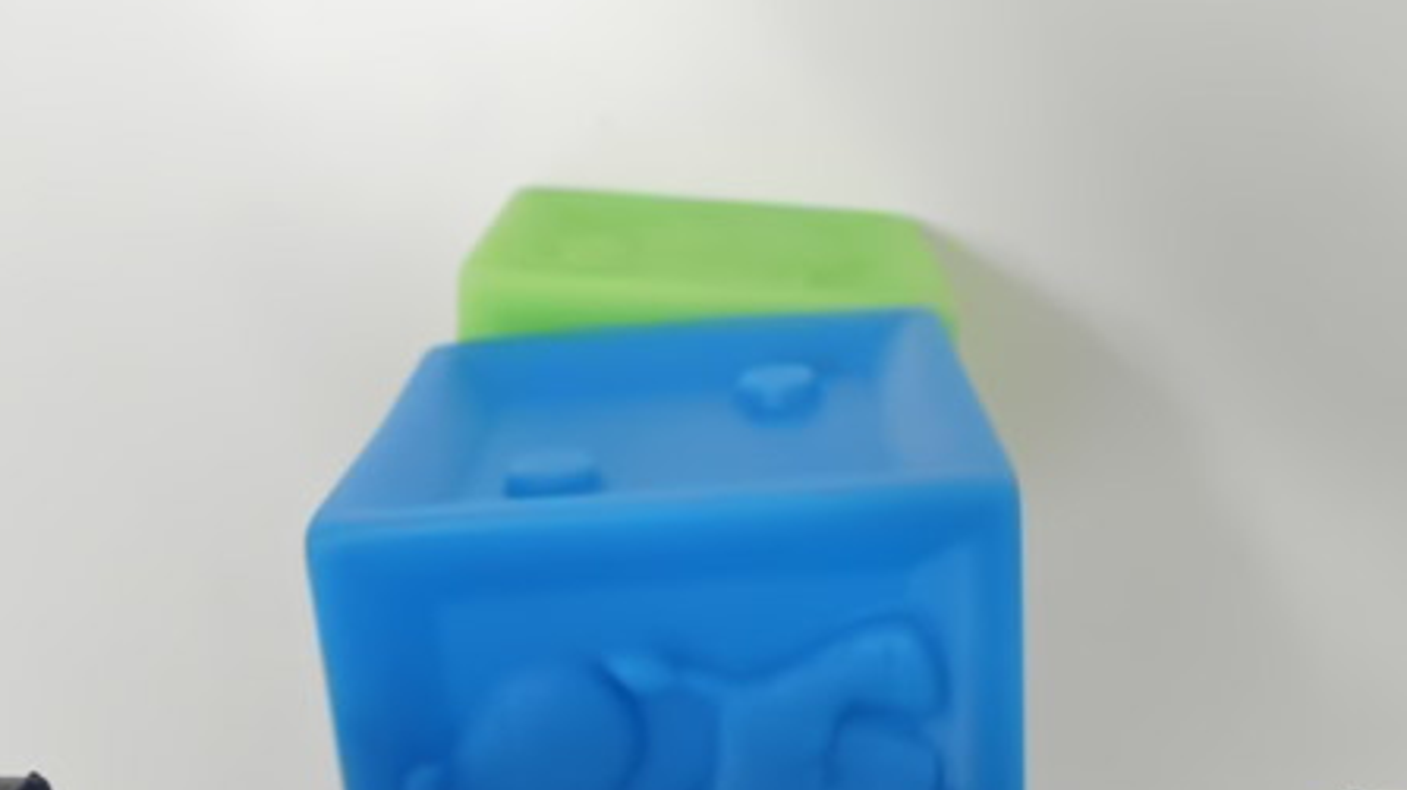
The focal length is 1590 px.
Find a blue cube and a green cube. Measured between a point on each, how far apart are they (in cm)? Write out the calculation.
Blue cube: pixel (672, 605), depth ≈ 12.3 cm
Green cube: pixel (565, 259), depth ≈ 17.6 cm
Offset across the image ≈ 3.5 cm
Depth offset = 17.6 − 12.3 = 5.3 cm
Straight-line distance = √(offset across the image² + depth offset²) = √(3.5² + 5.3²) = 6.4 cm
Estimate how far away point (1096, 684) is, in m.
0.236
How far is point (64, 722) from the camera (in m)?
0.238
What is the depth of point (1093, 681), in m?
0.235
